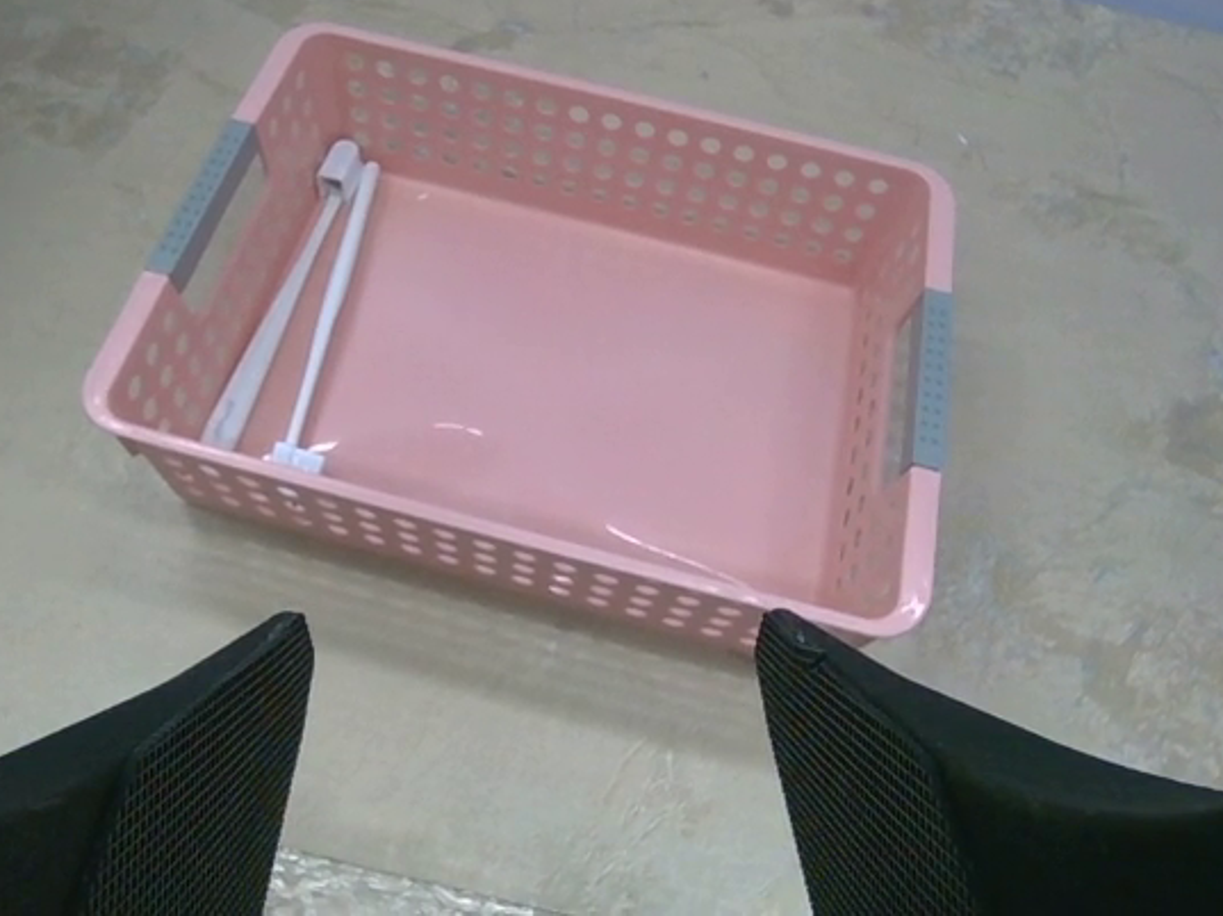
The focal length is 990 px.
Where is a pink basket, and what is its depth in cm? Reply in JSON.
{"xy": [629, 409], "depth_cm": 44.3}
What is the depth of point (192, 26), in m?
0.545
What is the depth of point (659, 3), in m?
0.580
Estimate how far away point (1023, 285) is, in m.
0.496
